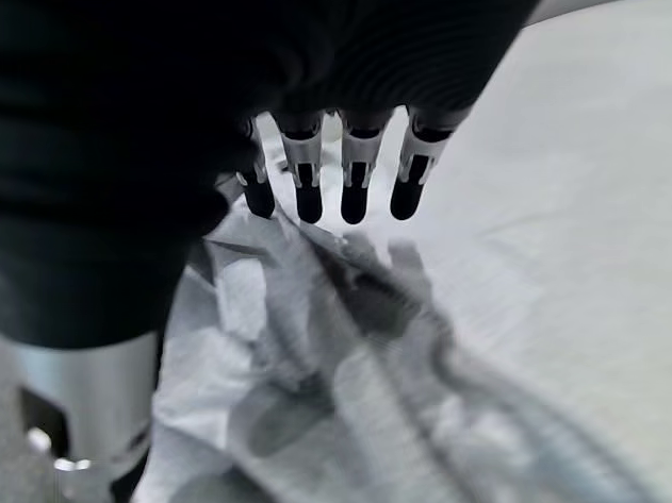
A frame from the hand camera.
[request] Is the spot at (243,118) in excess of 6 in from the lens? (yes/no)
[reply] no
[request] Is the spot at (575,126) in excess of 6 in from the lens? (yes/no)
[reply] yes
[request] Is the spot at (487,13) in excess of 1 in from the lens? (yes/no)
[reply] yes
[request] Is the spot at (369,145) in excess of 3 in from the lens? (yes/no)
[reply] yes
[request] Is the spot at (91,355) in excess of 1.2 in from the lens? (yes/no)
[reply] yes
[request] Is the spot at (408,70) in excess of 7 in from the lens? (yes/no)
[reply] no
